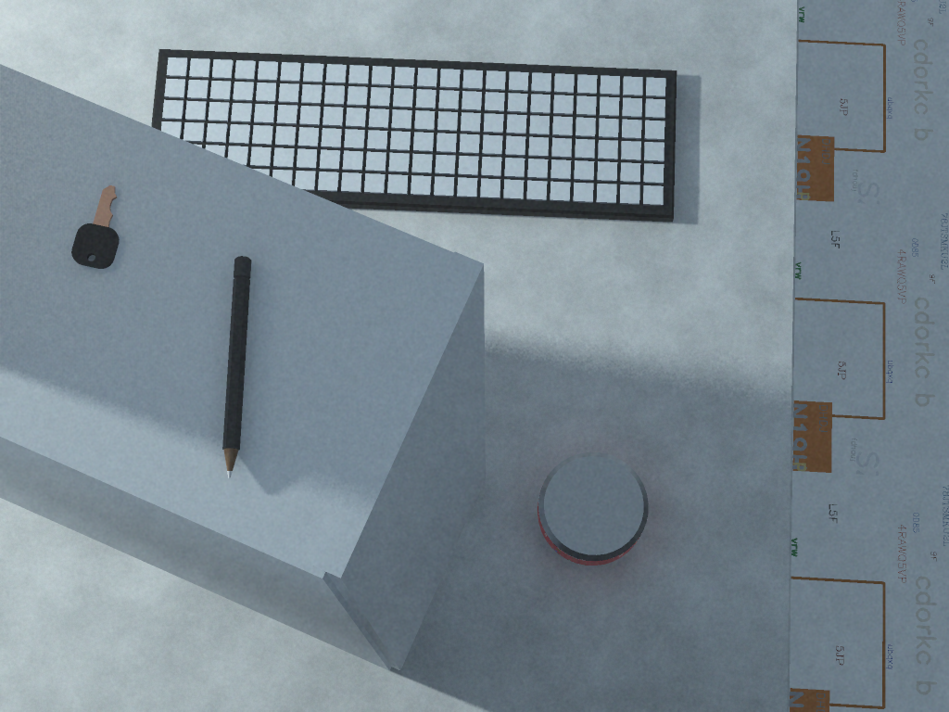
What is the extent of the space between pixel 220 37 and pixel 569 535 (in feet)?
1.70

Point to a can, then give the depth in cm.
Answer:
[592,508], 135.6 cm

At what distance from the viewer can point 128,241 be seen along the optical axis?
2.788 ft

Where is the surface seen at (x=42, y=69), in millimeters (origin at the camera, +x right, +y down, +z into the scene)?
(-365, -242, 1487)

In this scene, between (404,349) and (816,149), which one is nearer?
(404,349)

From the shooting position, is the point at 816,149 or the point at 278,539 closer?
the point at 278,539

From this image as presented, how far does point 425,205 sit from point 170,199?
597mm

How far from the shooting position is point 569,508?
4.448ft

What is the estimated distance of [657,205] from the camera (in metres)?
1.44

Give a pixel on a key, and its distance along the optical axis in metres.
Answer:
(97,235), 0.847 metres

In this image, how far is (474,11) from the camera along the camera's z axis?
1.50 meters

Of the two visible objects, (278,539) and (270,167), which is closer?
(278,539)

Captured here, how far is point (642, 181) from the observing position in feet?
4.74

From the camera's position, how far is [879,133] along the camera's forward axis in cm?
212.4

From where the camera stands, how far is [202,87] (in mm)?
1464

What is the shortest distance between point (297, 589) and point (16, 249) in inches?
9.28

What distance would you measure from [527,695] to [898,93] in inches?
42.61

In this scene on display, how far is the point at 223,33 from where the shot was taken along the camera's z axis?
4.901 ft

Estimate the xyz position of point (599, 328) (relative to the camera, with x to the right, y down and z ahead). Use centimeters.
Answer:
(10.1, -2.2, 142.7)
